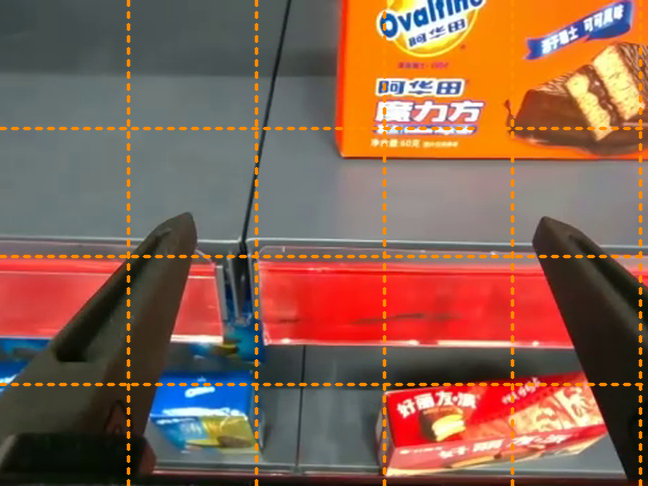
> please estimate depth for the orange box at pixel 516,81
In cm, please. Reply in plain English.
The orange box at pixel 516,81 sits 19.9 cm from the camera.
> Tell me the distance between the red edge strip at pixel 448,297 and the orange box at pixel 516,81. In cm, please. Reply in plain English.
The vector from the red edge strip at pixel 448,297 to the orange box at pixel 516,81 has a length of 10.4 cm.
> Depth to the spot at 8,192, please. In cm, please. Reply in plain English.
The distance from the camera to the spot at 8,192 is 22.2 cm.
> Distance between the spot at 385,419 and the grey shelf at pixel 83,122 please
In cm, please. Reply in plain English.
The distance of the spot at 385,419 from the grey shelf at pixel 83,122 is about 39.9 cm.
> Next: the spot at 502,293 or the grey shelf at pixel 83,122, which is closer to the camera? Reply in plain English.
Of the spot at 502,293 and the grey shelf at pixel 83,122, the one in front from the camera's view is the spot at 502,293.
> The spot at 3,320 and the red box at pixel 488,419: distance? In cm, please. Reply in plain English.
A string stretched from the spot at 3,320 to the red box at pixel 488,419 would measure 43.3 cm.
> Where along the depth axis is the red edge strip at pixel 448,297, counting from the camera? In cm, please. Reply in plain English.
The range from the camera to the red edge strip at pixel 448,297 is 20.0 cm.
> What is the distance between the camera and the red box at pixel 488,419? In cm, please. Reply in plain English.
The scene depth at the red box at pixel 488,419 is 45.7 cm.
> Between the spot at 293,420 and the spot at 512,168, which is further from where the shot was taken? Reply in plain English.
Measured from the camera, the farther of the spot at 512,168 and the spot at 293,420 is the spot at 293,420.
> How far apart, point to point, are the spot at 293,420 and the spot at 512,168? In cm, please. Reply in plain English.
The estimated distance from the spot at 512,168 to the spot at 293,420 is 44.4 cm.
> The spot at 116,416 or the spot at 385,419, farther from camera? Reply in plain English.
Given the spot at 116,416 and the spot at 385,419, the farther one from the lens is the spot at 385,419.
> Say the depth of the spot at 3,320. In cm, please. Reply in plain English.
The scene depth at the spot at 3,320 is 22.3 cm.
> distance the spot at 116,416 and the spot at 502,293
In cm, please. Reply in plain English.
The real-world distance between the spot at 116,416 and the spot at 502,293 is approximately 17.0 cm.
